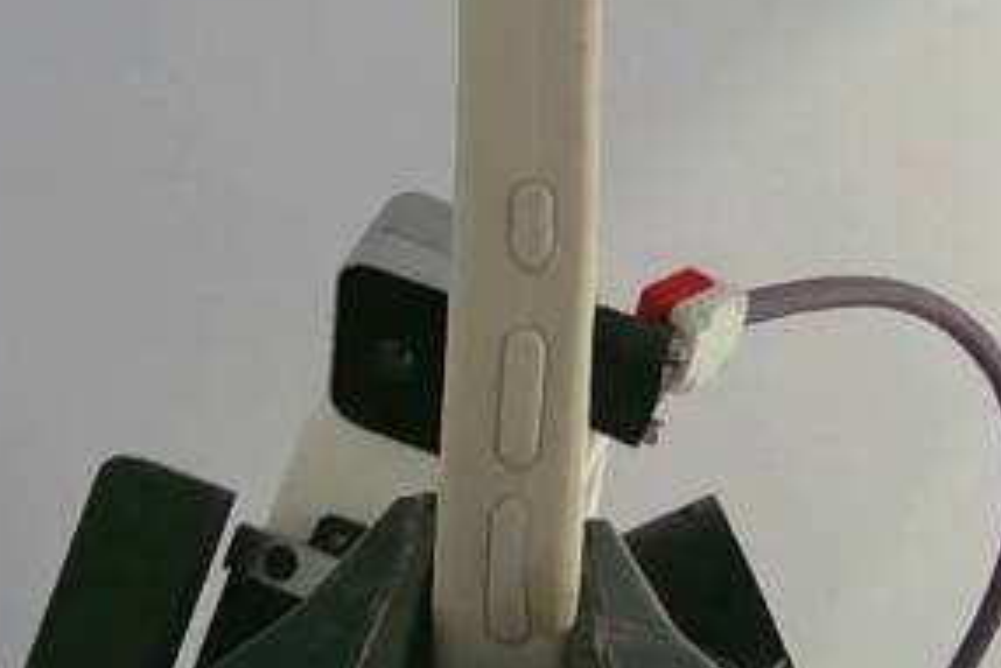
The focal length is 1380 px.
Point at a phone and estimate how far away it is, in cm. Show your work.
Position in the image: (526, 197)
Endpoints: (439, 534), (582, 540)
Size in the image = √((582 − 439)² + (540 − 534)²) = 143 px
Actual size ≈ 1.2 cm
Distance from the camera = focal length × actual size / size in the image = 1380 × 1.2 / 143 = 11.6 cm
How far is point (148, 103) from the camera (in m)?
0.67
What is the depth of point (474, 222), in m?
0.12
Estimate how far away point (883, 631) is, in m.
0.98
